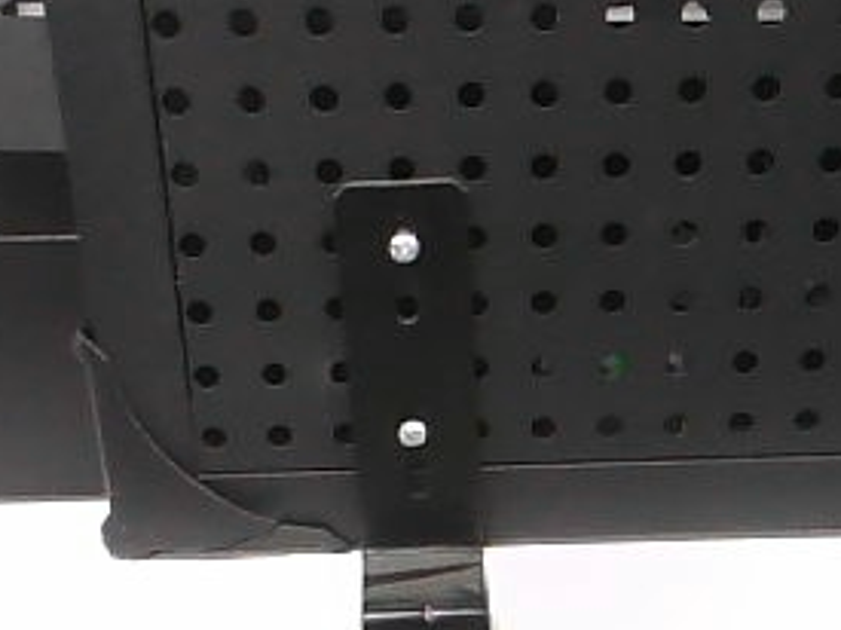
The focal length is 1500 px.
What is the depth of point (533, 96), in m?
0.330
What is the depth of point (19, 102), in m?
0.379
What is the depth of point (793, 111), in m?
0.328
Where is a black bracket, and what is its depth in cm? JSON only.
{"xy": [399, 230], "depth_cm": 33.6}
